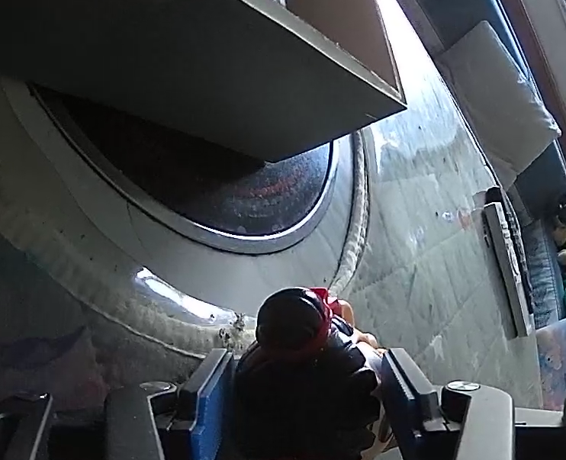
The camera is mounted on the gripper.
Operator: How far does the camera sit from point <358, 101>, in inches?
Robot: 8.3
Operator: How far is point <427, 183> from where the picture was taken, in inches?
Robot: 17.9
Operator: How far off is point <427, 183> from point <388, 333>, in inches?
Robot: 7.2
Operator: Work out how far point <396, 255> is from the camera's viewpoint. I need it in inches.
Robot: 13.9
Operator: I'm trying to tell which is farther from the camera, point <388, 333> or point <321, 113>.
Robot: point <388, 333>
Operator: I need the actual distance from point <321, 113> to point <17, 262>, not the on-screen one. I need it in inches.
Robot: 5.0
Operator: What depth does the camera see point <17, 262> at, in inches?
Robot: 5.4
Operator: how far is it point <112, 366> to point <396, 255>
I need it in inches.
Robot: 9.2
